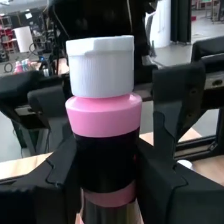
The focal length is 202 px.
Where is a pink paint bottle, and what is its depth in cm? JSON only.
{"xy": [103, 118], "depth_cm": 7.5}
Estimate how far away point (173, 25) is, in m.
4.636
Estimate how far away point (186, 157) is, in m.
0.583
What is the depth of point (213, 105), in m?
0.152
